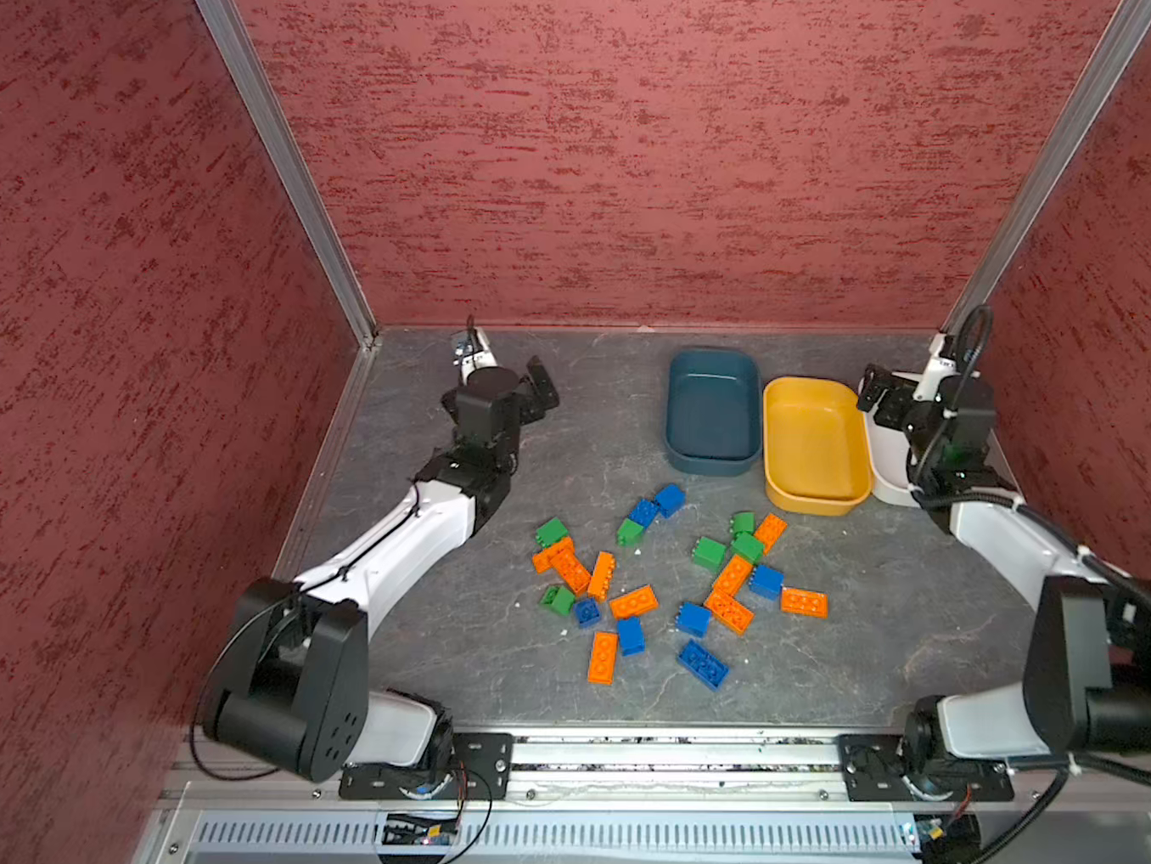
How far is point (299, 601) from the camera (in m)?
0.46
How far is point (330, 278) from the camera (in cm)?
114.0
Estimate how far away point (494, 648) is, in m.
0.86
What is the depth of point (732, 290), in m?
1.19
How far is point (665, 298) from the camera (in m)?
1.20
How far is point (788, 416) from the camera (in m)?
1.11
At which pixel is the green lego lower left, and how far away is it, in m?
(559, 596), 0.870 m
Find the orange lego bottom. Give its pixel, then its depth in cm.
(603, 652), 84.3 cm
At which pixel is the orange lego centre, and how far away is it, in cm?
(626, 607), 88.3 cm
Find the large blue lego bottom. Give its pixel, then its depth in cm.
(693, 656), 84.6 cm
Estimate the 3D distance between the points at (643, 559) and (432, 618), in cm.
31.7
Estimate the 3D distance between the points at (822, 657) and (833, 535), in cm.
18.8
